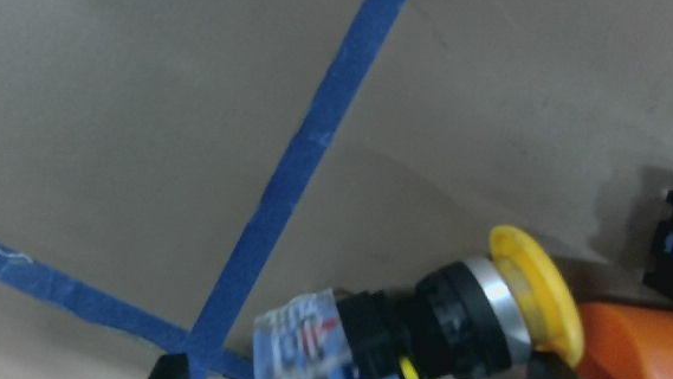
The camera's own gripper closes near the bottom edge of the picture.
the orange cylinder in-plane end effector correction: 65 mm right and 14 mm up
